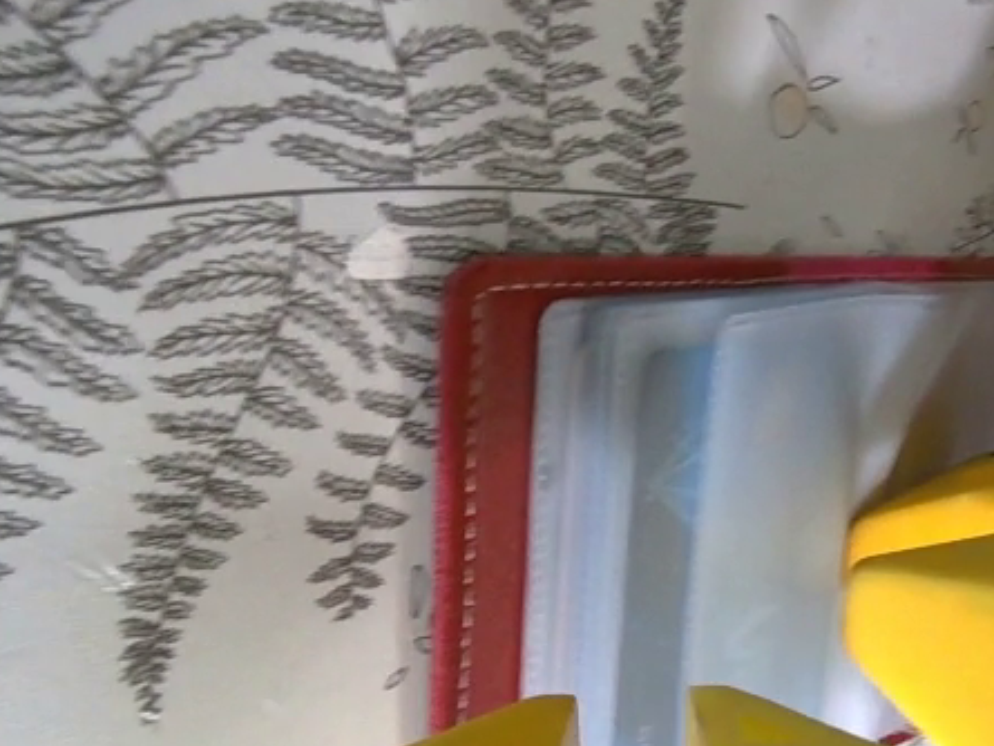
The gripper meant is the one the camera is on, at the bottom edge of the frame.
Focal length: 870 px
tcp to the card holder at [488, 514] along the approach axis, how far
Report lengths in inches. 0.8 in from the fingertips.
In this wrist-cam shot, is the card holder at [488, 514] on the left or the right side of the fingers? Hmm, left.
